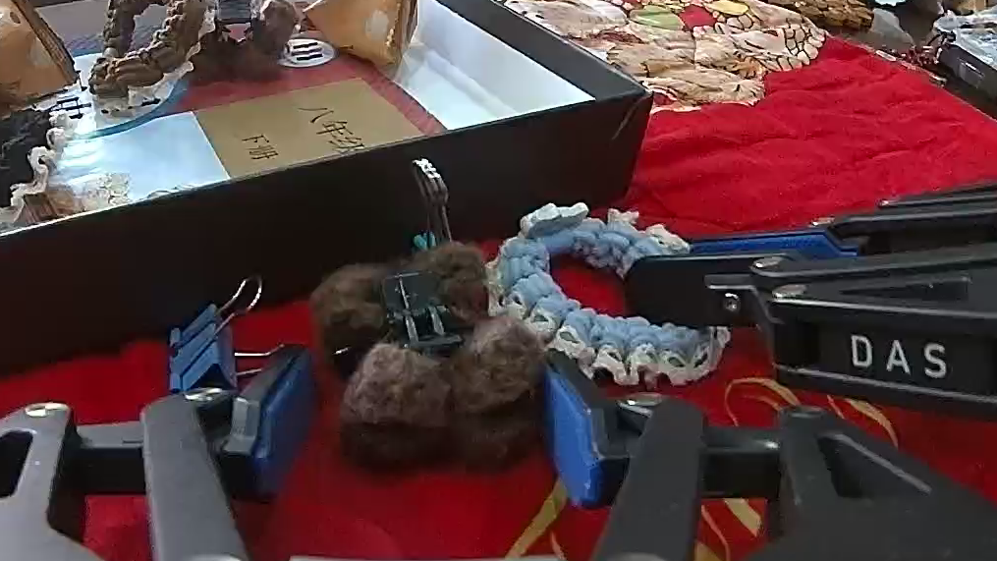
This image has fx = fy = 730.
What's the brown furry hair clip at (447,379)'s width? Report lengths in centimeters. Answer: Around 3.9 cm
checking depth order, the blue crochet scrunchie or the red cloth nearer the camera? Answer: The blue crochet scrunchie
Let me know the depth of the brown furry hair clip at (447,379). Report lengths in centimeters. Answer: Around 14.0 cm
What's the depth to the black box at (87,282)? Report lengths in centimeters. Answer: Around 15.9 cm
